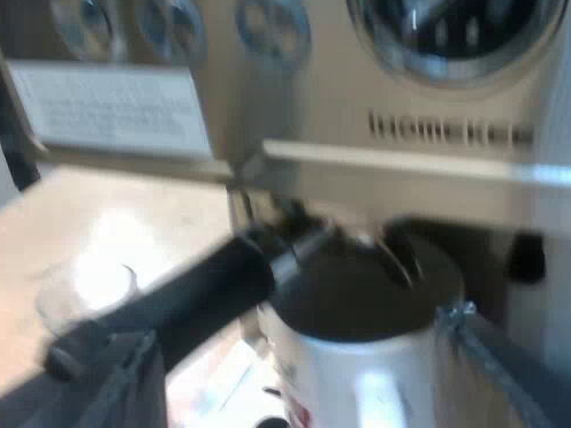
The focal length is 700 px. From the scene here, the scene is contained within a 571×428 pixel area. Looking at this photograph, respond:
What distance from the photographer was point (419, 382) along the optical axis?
0.890 feet

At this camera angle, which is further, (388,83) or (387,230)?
(387,230)

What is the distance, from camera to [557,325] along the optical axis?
1.024 ft

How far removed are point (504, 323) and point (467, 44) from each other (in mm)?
197

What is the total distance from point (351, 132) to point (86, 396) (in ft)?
0.372

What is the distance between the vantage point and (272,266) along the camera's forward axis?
23.5 centimetres

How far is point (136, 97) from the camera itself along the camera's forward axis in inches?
8.41

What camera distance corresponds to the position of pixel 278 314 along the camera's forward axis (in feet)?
0.916

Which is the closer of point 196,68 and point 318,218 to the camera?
point 196,68

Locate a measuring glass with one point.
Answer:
(86, 291)

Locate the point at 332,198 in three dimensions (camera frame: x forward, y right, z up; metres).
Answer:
(0.199, 0.013, 0.004)

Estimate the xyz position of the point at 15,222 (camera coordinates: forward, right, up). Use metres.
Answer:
(0.692, -0.263, -0.008)

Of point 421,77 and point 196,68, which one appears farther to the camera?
point 196,68

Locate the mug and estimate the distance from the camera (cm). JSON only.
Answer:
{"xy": [363, 395], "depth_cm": 26.5}

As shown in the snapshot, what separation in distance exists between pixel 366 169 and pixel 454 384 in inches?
3.35

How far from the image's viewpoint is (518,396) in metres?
0.092

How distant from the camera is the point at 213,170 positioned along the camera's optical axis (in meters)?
0.215

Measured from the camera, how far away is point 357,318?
0.272 m

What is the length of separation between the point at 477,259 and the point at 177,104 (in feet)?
0.533
